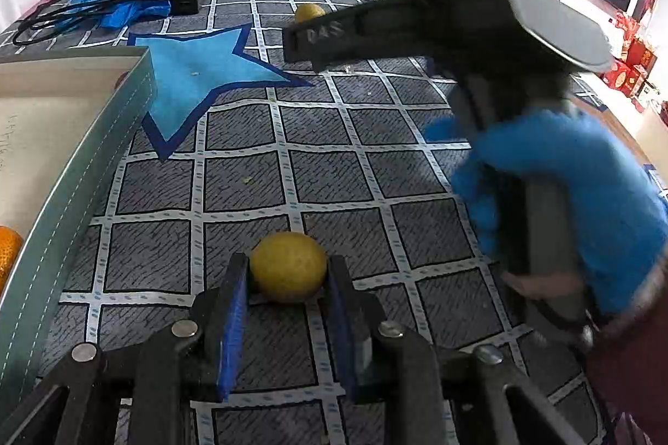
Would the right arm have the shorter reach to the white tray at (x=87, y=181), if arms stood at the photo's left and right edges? No.
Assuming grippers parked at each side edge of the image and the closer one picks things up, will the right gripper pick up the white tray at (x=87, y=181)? No.
